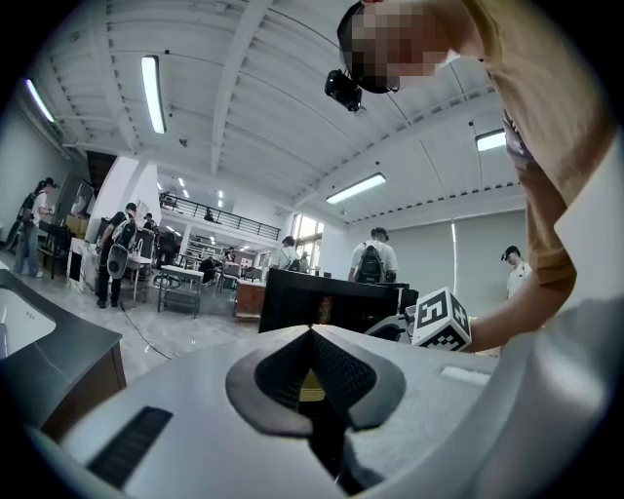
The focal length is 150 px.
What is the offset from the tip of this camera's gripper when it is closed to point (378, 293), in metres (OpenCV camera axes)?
(0.180, 0.067, 0.272)

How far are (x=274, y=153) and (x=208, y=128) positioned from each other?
44.79 inches

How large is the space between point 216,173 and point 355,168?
2.626 meters

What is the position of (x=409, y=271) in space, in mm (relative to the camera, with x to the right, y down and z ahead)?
(2311, 483, 3070)

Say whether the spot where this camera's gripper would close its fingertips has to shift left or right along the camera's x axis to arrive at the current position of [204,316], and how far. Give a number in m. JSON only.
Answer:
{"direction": "left", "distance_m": 1.902}

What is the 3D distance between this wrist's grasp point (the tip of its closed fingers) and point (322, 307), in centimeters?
47.4

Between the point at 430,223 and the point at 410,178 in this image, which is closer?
the point at 410,178

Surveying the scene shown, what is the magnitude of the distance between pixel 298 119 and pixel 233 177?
1.897m

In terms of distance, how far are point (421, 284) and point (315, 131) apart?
357.1 centimetres

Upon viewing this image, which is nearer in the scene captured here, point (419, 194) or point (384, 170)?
point (384, 170)

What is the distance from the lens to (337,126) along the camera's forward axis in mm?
1512

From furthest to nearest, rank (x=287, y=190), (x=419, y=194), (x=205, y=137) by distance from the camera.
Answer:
(x=287, y=190)
(x=419, y=194)
(x=205, y=137)

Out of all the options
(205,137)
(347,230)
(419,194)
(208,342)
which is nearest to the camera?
(208,342)

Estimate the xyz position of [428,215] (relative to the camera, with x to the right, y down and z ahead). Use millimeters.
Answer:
(2559, -766, 2687)

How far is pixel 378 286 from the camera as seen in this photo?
383 mm

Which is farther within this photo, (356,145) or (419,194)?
(419,194)

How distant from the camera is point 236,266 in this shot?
3.500 metres

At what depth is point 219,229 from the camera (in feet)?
13.944

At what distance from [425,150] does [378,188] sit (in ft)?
3.743

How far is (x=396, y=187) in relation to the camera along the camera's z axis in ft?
7.987

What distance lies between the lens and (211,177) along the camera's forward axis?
245.2cm

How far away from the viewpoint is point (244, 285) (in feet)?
8.415

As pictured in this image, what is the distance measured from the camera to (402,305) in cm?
36.7

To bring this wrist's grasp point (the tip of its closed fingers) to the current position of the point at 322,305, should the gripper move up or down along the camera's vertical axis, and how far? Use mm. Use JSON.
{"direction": "down", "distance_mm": 160}

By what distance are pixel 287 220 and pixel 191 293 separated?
3.561 m

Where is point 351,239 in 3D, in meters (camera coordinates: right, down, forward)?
(1.181, -0.341, 4.240)

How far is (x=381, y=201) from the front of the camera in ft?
9.748
